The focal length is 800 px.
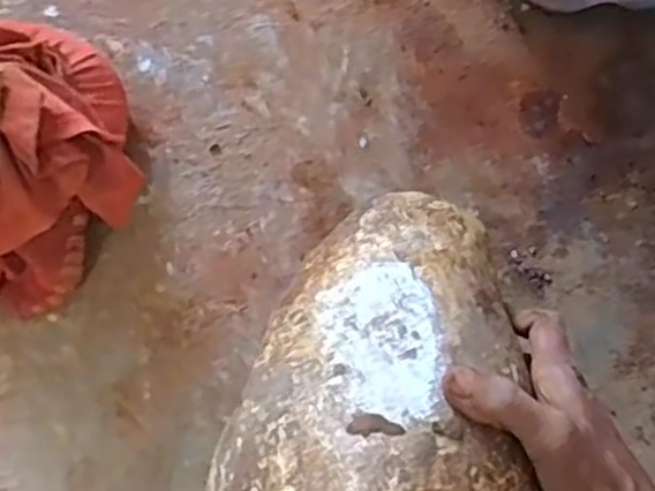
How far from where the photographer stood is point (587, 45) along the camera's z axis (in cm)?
62.7

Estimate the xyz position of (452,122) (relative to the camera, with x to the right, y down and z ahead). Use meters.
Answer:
(0.099, -0.097, 0.626)

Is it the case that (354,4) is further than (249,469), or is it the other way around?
(354,4)

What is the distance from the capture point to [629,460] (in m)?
0.405

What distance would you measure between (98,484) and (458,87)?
393 millimetres

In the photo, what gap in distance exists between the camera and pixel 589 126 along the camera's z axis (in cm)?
60.8

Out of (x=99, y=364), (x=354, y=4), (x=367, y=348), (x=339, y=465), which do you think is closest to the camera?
(x=339, y=465)

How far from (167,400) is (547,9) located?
0.423 metres

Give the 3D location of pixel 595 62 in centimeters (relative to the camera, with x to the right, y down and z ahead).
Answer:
(21.6, -14.8, 62.2)

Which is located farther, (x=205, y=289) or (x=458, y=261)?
(x=205, y=289)

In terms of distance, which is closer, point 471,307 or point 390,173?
point 471,307

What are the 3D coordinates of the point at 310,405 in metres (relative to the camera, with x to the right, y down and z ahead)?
(-0.007, 0.080, 0.408)

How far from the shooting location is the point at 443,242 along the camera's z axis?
1.557ft

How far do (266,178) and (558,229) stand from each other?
0.227 m

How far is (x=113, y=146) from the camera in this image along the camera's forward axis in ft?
1.924

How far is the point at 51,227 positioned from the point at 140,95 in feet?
0.459

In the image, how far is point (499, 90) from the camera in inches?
24.57

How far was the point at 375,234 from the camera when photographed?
48.3 cm

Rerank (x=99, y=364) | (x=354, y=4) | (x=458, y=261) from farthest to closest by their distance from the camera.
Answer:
(x=354, y=4), (x=99, y=364), (x=458, y=261)

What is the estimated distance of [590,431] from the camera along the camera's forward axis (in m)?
0.399

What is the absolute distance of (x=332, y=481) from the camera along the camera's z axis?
379mm

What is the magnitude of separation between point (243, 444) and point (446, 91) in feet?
1.111

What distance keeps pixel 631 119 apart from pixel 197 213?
0.347m
